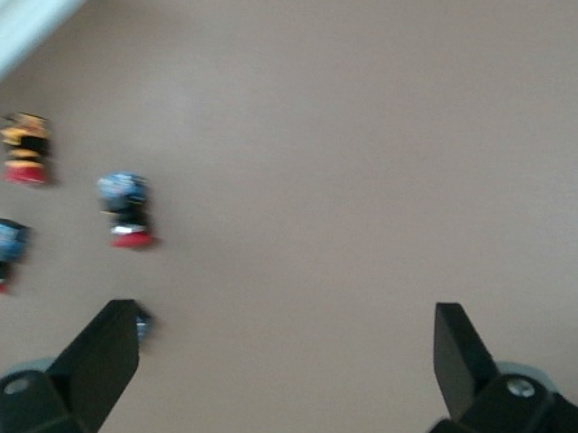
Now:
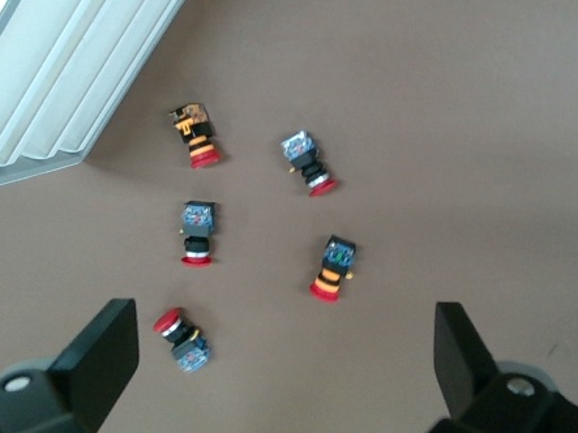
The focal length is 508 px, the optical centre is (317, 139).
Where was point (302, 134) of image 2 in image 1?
[124, 175]
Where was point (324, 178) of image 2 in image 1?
[135, 229]
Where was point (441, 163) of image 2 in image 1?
[273, 249]
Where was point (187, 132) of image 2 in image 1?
[15, 142]
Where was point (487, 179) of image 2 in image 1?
[320, 282]
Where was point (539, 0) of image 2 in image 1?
[422, 91]
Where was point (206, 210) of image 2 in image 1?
[12, 232]
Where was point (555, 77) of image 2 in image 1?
[423, 182]
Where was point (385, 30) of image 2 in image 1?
[249, 87]
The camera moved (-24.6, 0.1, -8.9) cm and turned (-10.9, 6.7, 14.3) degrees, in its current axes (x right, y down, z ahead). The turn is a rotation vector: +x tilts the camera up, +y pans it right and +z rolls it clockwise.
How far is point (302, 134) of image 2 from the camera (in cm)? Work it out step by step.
Same point in image 1: (124, 175)
Lens distortion: small
Without the rotation = (124, 175) rotated by (10.9, -6.7, -14.3) degrees = (58, 135)
Disparity in x = 58 - 302 = -244 px
Pixels from centre = 58 - 317 = -259 px
Depth = (focal length × move right - pixels from centre × move ahead) / disparity = (508 × (-24.6) - (-259) × (-8.9)) / (-244) = (-12496.8 - 2305.1) / (-244) = -14801.9 / (-244) = 60.7 cm
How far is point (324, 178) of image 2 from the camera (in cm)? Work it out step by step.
Same point in image 1: (135, 229)
Lens distortion: small
Without the rotation = (135, 229) rotated by (10.9, -6.7, -14.3) degrees = (88, 185)
Disparity in x = 88 - 324 = -236 px
Pixels from centre = 88 - 317 = -229 px
Depth = (focal length × move right - pixels from centre × move ahead) / disparity = (508 × (-24.6) - (-229) × (-8.9)) / (-236) = (-12496.8 - 2038.1) / (-236) = -14534.9 / (-236) = 61.6 cm
